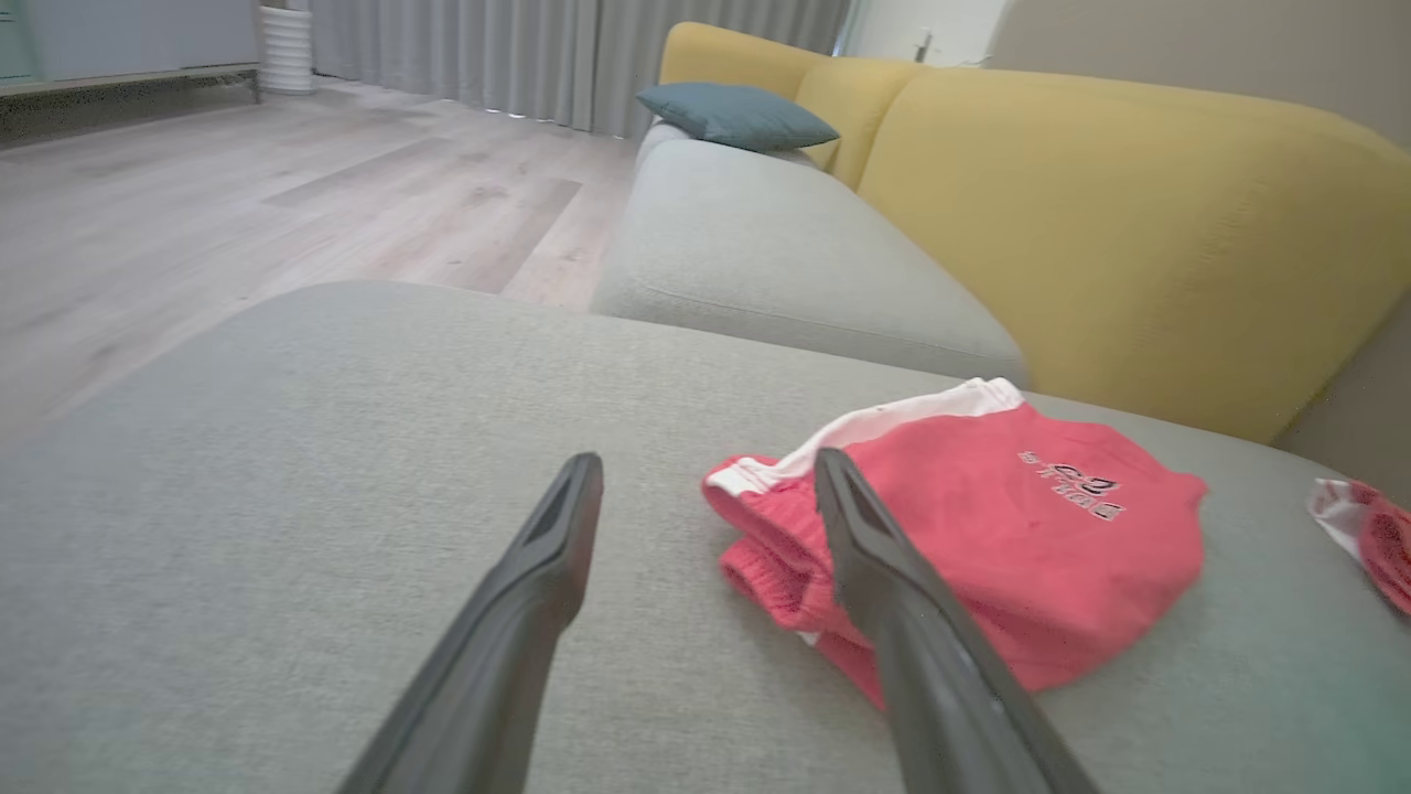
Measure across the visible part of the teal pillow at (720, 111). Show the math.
Actual size ≈ 64.9 cm
Opposite edges: (638, 93), (838, 138)
Apparent size = √((838 − 638)² + (138 − 93)²) = 205 px
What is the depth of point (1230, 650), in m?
0.25
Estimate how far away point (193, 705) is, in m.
0.15
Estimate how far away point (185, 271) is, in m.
1.03
